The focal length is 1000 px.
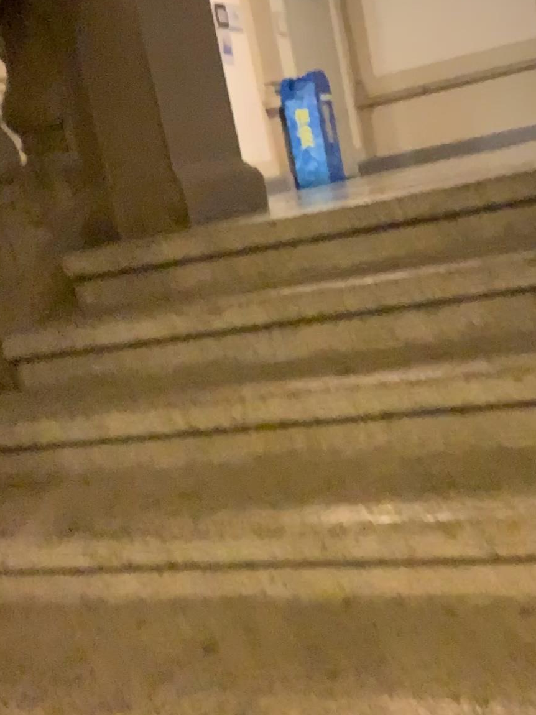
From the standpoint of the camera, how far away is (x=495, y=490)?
1.60m

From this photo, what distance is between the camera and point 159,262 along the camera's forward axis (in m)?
2.82

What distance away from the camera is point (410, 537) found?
1.57m

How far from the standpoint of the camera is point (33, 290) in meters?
2.84

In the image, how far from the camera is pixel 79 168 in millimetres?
3134

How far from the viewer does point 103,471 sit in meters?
2.07

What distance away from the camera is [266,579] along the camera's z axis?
1.74 meters

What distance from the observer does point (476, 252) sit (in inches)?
88.3

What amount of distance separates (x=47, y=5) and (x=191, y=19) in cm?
49

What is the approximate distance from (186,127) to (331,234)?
3.03 ft

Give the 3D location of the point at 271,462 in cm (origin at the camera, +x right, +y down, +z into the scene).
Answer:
(1, 20, 191)

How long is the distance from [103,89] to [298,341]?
1295mm

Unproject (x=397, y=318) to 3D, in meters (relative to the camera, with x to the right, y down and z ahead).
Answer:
(0.28, -0.09, 2.18)

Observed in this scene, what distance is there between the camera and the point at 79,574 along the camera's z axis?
1.93m

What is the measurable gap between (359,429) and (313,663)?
563mm

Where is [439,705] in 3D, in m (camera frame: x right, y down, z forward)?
(0.23, 0.46, 1.30)

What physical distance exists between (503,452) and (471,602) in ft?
1.03
